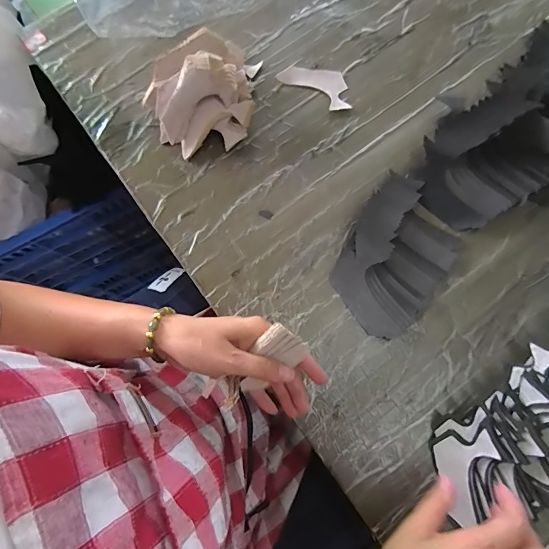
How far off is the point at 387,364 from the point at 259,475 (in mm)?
193

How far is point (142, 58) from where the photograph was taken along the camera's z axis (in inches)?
18.54

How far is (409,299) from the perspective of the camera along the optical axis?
40.7 centimetres

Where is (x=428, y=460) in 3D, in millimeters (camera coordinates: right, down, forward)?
(158, 191, 383)

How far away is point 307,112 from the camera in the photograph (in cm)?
46.2

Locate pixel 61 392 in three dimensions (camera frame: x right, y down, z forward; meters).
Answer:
(-0.129, 0.072, 0.225)

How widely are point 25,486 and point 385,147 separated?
455 mm

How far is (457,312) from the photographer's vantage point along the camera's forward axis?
41.6 centimetres

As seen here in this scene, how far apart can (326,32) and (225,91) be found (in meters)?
0.182

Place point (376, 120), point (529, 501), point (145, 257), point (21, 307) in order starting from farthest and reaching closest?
point (145, 257)
point (376, 120)
point (529, 501)
point (21, 307)

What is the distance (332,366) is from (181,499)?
196mm

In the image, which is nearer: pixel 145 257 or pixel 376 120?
pixel 376 120

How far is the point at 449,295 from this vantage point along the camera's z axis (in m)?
0.421

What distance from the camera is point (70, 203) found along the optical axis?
611mm

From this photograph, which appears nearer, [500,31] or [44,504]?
[44,504]

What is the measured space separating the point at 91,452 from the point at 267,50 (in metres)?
0.481

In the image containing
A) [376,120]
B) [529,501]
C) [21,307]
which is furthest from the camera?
[376,120]

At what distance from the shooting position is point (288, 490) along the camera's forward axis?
429 millimetres

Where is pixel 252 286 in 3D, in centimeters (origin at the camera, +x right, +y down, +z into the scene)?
(-2.5, 1.4, 41.6)

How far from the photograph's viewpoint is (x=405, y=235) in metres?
0.417

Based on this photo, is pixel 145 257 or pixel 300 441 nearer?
pixel 300 441

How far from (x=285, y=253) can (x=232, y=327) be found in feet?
0.437

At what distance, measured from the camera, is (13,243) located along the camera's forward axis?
0.618m
